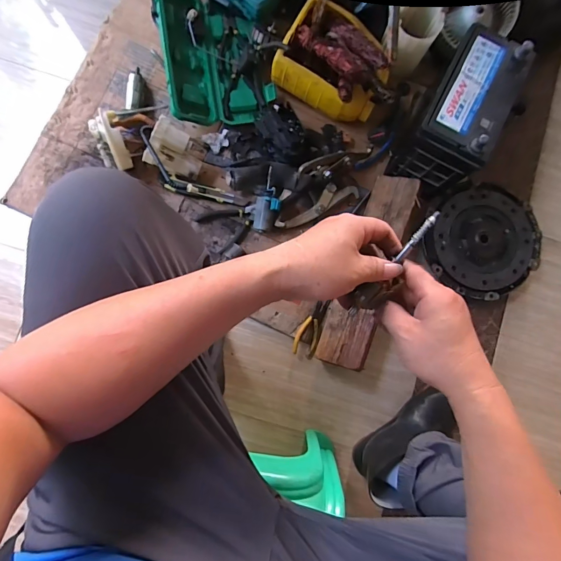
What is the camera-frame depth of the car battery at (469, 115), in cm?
68.5
